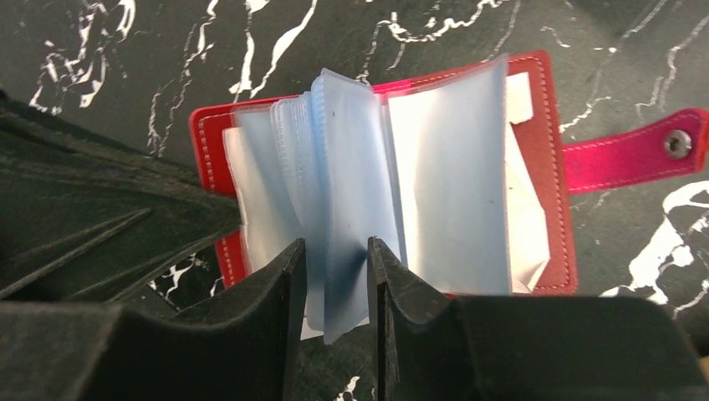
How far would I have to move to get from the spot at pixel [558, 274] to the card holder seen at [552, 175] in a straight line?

roughly 3.9 cm

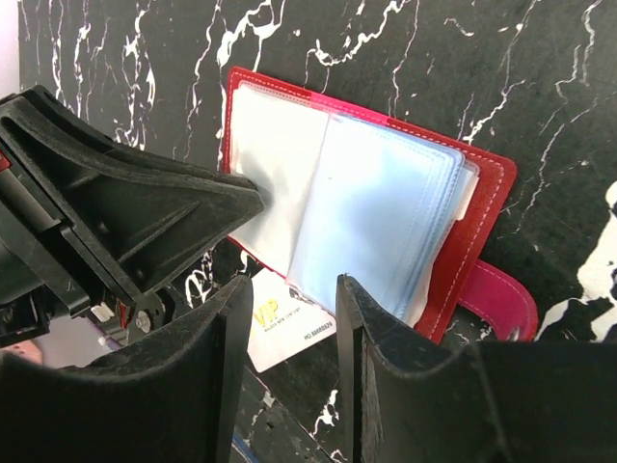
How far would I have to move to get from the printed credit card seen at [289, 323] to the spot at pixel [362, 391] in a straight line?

roughly 17.1 cm

